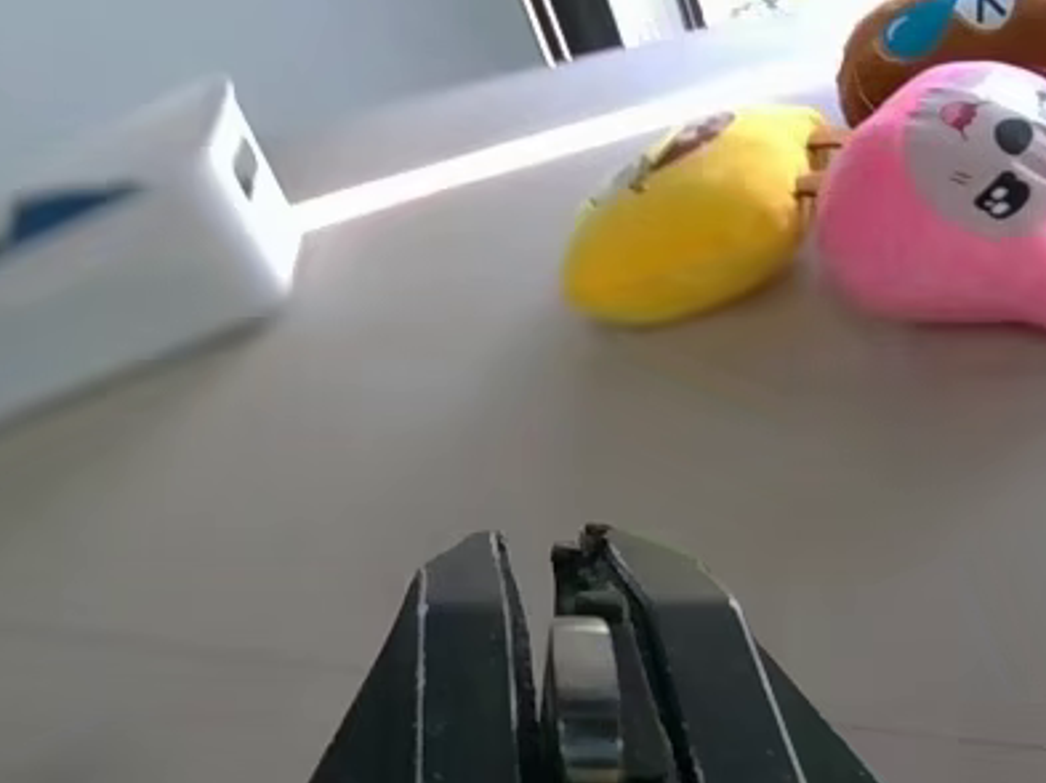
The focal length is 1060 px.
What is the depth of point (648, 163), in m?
0.37
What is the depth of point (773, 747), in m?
0.07
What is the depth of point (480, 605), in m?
0.08
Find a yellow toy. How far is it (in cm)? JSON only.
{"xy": [693, 227], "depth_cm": 35.9}
